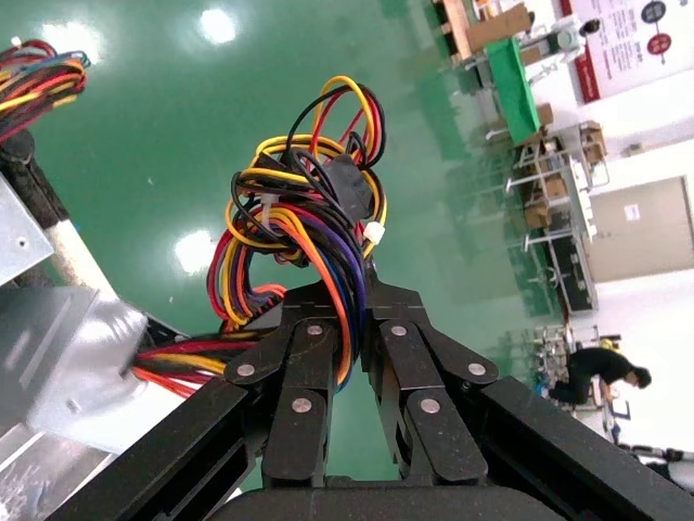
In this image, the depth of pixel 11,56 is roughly 27 centimeters.
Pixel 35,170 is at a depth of 33 centimeters.
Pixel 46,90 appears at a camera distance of 24 centimeters.
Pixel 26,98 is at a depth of 23 centimeters.
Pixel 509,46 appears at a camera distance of 493 centimeters.
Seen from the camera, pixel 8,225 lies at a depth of 24 centimeters.
